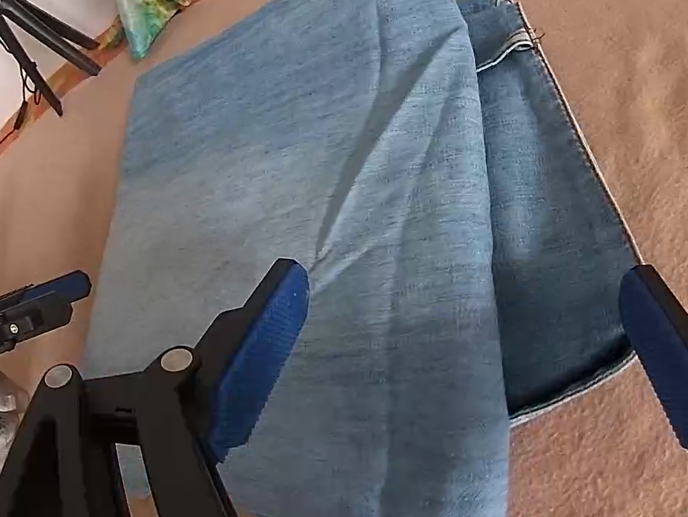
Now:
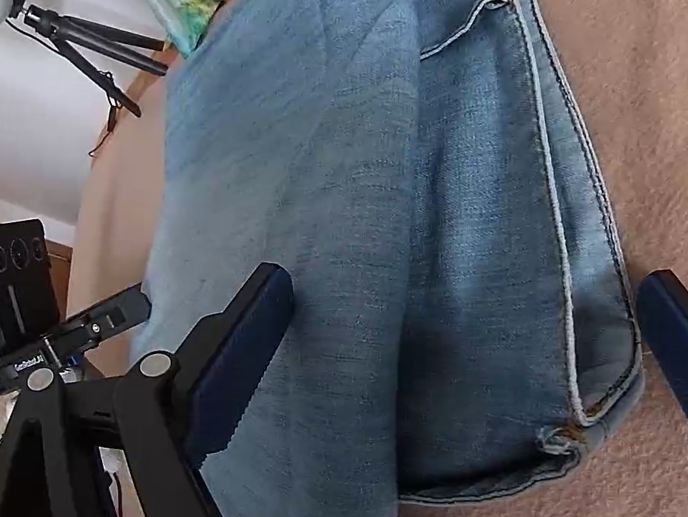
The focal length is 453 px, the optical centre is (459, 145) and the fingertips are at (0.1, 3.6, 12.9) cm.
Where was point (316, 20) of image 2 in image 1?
[372, 33]
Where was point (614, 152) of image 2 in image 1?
[608, 161]
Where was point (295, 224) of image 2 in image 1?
[362, 201]
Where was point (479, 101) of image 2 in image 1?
[513, 117]
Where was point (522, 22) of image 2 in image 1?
[545, 63]
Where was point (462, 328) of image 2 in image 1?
[526, 280]
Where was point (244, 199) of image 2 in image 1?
[273, 187]
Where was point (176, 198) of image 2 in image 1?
[145, 193]
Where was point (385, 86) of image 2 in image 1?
[459, 92]
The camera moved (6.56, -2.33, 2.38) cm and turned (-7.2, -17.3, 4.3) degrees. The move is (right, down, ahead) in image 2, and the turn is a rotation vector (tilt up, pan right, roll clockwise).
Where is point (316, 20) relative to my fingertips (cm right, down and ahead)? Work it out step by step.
Same point in image 1: (372, 33)
Lens distortion: small
Without the rotation = (372, 33) rotated by (7.2, 17.3, -4.3) degrees = (499, -26)
Shift in x = 499 - 316 = 183 px
Pixels from centre = 499 - 459 = 40 px
Depth = (focal length * move right - pixels from centre * move ahead) / shift = (453 * 6.56 - 40 * 2.38) / 183 = (2971.68 - 95.2) / 183 = 2876.48 / 183 = 15.7 cm
Right of the camera ≈ -5.3 cm
Down from the camera ≈ -4.6 cm
Offset = (right, down, depth) - fingertips = (-5.3, -4.6, 15.7) - (0.1, 3.6, 12.9) = (-5.4, -8.2, 2.8) cm
Between the fingers? no
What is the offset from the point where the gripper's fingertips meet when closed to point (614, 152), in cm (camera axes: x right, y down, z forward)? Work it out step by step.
Same point in image 1: (608, 161)
Lens distortion: small
Without the rotation = (608, 161) rotated by (7.2, 17.3, -4.3) degrees = (782, 82)
Shift in x = 782 - 614 = 168 px
Pixels from centre = 782 - 459 = 323 px
Depth = (focal length * move right - pixels from centre * move ahead) / shift = (453 * 6.56 - 323 * 2.38) / 168 = (2971.68 - 768.74) / 168 = 2202.94 / 168 = 13.1 cm
Right of the camera ≈ 4.7 cm
Down from the camera ≈ 0.2 cm
Offset = (right, down, depth) - fingertips = (4.7, 0.2, 13.1) - (0.1, 3.6, 12.9) = (4.6, -3.4, 0.2) cm
Between the fingers? no
